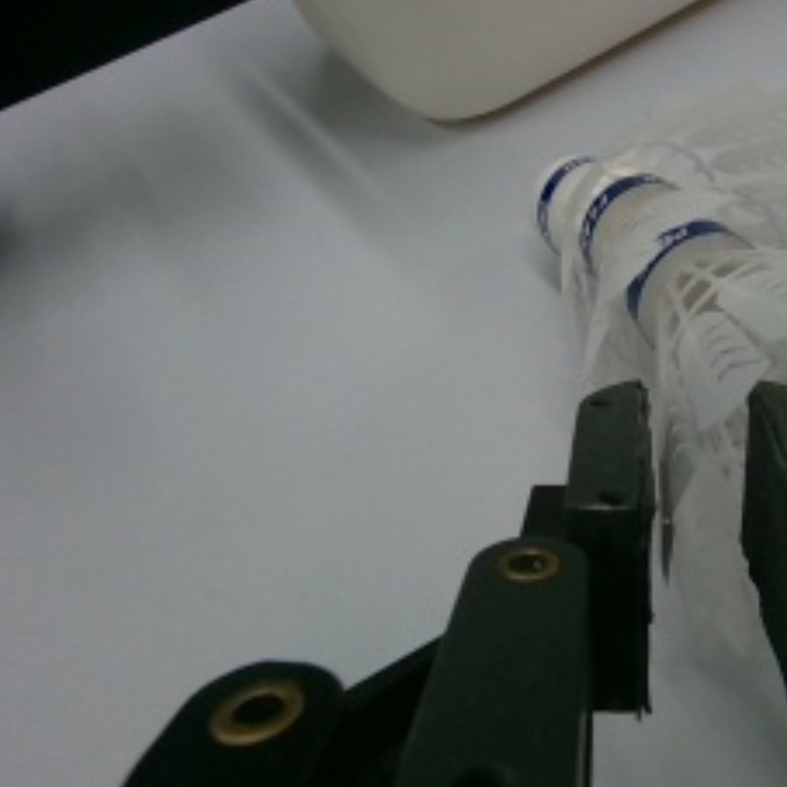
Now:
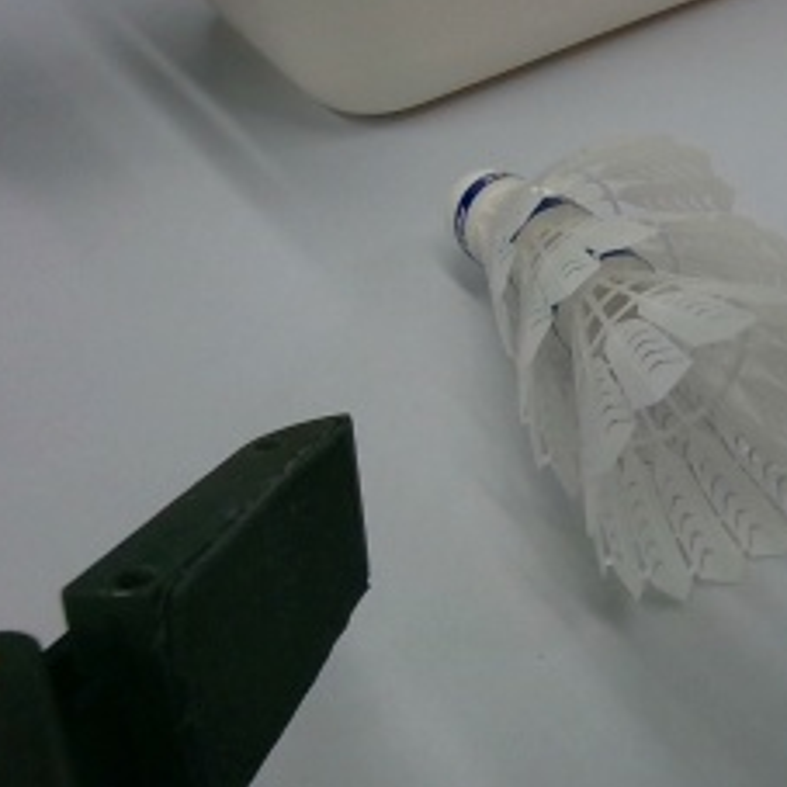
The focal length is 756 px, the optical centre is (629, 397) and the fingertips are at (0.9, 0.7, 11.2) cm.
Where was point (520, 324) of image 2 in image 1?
[588, 328]
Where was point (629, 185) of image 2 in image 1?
[722, 151]
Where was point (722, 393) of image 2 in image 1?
out of view
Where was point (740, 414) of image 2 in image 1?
out of view
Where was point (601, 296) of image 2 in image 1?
[683, 285]
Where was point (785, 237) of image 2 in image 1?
out of view
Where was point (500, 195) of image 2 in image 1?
[579, 183]
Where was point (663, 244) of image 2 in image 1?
[765, 214]
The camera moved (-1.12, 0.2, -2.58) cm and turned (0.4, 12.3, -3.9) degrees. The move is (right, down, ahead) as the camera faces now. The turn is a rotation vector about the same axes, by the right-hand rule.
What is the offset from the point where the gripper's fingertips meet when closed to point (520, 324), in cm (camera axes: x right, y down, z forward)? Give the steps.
In image 1: (588, 328)
Lens distortion: small
With the camera's turn undone = (588, 328) rotated by (-0.4, -12.3, 3.9) degrees = (426, 323)
Disparity in x = 426 − 520 = -94 px
Pixels from centre = 426 − 629 = -203 px
Depth = (focal length × move right − pixels from centre × move ahead) ÷ disparity = (756 × (-1.12) − (-203) × (-2.58)) ÷ (-94) = (-846.72 − 523.74) ÷ (-94) = -1370.46 ÷ (-94) = 14.6 cm
Right of the camera = (x − centre x) × depth ÷ focal length = (520 − 629) × 14.6 ÷ 756 = -2.1 cm
Down from the camera = (y − centre y) × depth ÷ focal length = (324 − 397) × 14.6 ÷ 756 = -1.4 cm
Offset = (right, down, depth) − fingertips = (-2.1, -1.4, 14.6) − (0.9, 0.7, 11.2) = (-3.0, -2.1, 3.4) cm
Would closing now pinch that exact spot? no
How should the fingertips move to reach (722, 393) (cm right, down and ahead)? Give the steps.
In image 1: out of view, so can't triangulate
Depth by eye ≈ 16.7 cm
Right of the camera = (x − centre x) × depth ÷ focal length = (722 − 629) × 16.7 ÷ 756 = 2.1 cm
Down from the camera = (y − centre y) × depth ÷ focal length = (393 − 397) × 16.7 ÷ 756 = -0.1 cm
Offset = (right, down, depth) − fingertips = (2.1, -0.1, 16.7) − (0.9, 0.7, 11.2) = (1.2, -0.8, 5.5) cm
Would closing now pinch that exact spot? no
